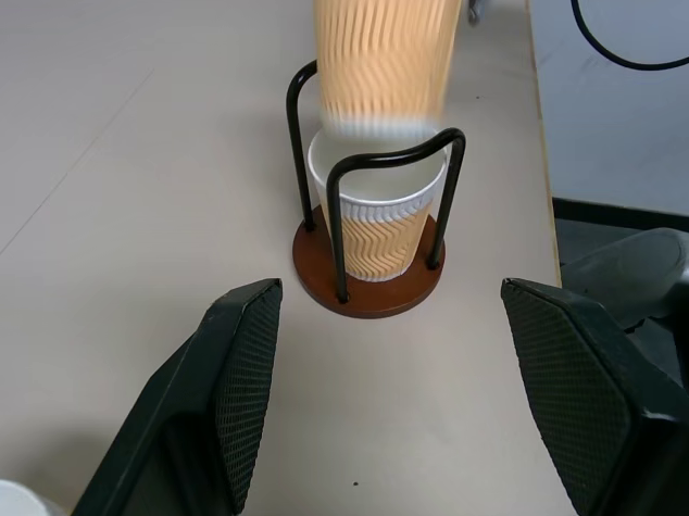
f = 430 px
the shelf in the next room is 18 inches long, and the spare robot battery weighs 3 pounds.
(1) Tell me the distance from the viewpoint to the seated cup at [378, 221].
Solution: 21.6 cm
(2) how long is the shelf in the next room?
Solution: the shelf in the next room is 18 inches long.
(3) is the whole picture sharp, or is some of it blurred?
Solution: some of it is blurred, mainly the object at the top middle.
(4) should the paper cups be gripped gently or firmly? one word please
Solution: gently
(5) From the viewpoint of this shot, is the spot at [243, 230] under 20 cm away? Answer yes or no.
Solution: no
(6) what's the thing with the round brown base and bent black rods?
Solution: it's a holder for paper cups.
